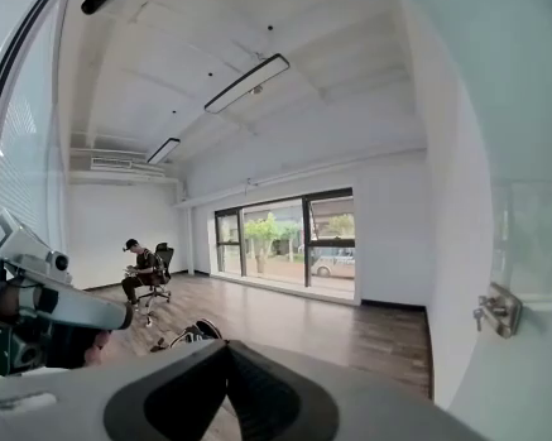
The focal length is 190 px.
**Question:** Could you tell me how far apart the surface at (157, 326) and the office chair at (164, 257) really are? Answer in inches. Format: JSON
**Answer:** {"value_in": 56.4}

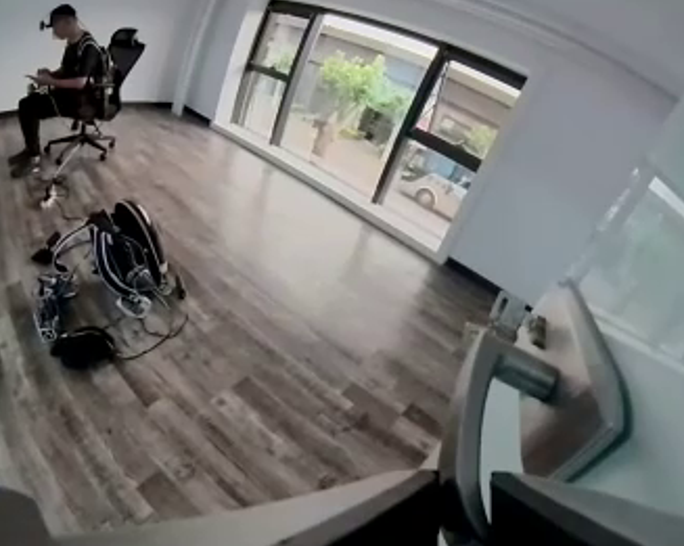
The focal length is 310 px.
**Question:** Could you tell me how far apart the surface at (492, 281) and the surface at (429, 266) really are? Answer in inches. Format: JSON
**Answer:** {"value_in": 23.1}

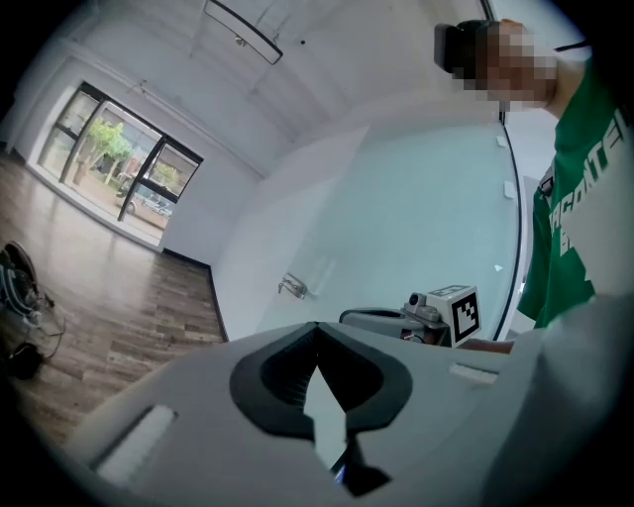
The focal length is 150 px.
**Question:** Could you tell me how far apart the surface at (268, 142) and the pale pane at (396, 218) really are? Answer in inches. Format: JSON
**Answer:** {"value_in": 120.6}

